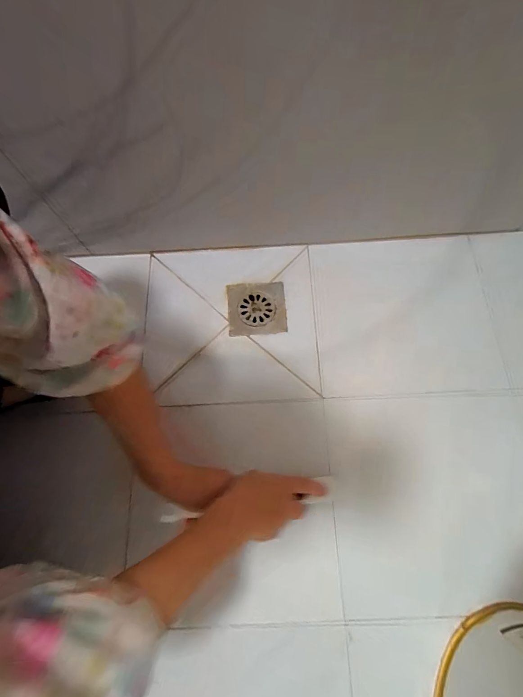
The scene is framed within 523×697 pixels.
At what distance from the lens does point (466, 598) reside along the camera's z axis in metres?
0.432

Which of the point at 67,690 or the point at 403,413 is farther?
the point at 403,413

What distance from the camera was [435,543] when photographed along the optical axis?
0.464m

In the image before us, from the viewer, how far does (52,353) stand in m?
0.278

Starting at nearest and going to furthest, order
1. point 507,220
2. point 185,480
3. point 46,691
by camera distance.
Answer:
point 46,691
point 185,480
point 507,220

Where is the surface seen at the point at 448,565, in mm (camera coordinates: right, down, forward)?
(257, 299, 451)

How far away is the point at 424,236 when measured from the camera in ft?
2.053

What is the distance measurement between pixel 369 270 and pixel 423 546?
45.1cm

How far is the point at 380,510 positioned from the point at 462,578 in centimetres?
12.9

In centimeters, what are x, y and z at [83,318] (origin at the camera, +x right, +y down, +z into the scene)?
(-14.3, -2.4, 27.7)

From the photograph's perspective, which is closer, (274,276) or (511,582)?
(511,582)

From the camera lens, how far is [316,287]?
2.037 ft

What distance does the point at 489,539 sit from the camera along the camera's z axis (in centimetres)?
45.8

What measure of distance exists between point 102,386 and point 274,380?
29.0 centimetres

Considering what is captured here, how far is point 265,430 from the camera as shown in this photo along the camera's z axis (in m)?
0.536

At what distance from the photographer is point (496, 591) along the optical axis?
1.422ft

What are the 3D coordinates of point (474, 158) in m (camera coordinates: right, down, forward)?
(0.282, -0.252, 0.445)

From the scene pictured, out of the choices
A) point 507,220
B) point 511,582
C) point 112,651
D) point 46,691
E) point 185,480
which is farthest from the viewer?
point 507,220

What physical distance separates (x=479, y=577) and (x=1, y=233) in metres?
0.643

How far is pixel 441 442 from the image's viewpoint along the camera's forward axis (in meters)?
0.508

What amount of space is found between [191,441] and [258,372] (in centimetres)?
15.1

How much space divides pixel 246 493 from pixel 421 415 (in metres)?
0.303

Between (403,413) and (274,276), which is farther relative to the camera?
(274,276)
